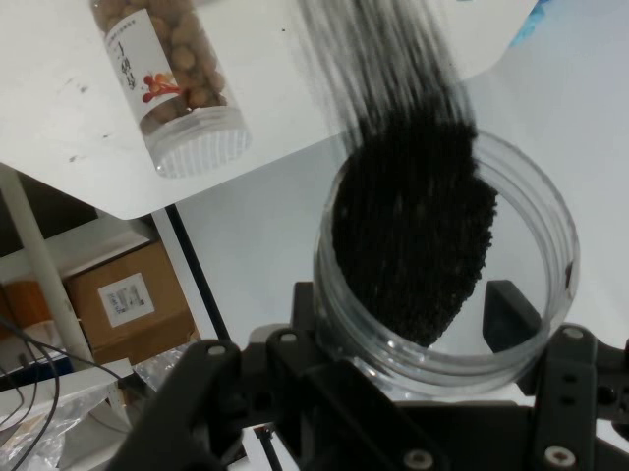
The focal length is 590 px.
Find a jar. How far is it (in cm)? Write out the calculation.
Pixel: (187, 113)
Opposite edges: (126, 96), (215, 58)
Span in pixels = sqrt((215 - 126)^2 + (96 - 58)^2) = 97 px
True span ≈ 6.0 cm
Depth = focal length * true span / span in pixels = 590 * 6.0 / 97 = 36.5 cm
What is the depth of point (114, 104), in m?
0.52
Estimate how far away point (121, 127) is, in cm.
57.1
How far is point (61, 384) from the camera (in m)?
1.00
